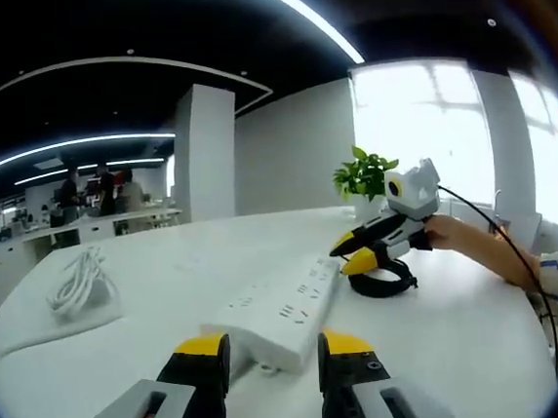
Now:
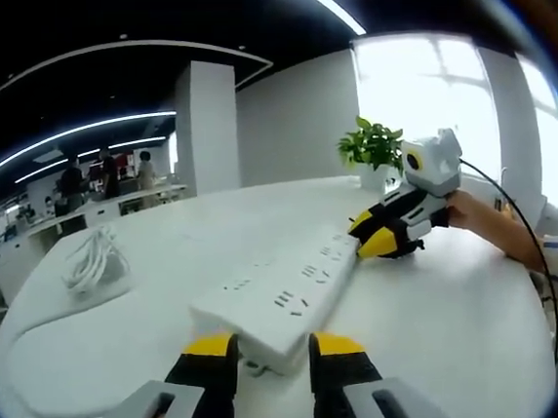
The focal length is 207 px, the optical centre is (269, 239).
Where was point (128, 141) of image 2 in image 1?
[127, 160]
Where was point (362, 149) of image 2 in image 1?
[357, 180]
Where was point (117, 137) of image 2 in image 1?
[117, 154]
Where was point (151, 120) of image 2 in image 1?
[151, 140]
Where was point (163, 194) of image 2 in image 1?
[158, 217]
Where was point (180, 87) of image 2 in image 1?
[181, 109]
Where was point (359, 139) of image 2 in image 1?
[354, 170]
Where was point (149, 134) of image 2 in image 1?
[148, 155]
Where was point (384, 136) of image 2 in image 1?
[380, 167]
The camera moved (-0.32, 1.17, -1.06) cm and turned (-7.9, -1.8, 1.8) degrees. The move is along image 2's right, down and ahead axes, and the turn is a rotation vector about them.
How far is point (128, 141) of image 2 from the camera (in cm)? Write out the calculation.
Same point in image 1: (127, 160)
Lens distortion: too large to triangulate
Depth by eye: about 355.9 cm
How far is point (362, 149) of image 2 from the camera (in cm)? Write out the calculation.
Same point in image 1: (357, 180)
Lens distortion: too large to triangulate
Depth by eye: about 86.3 cm
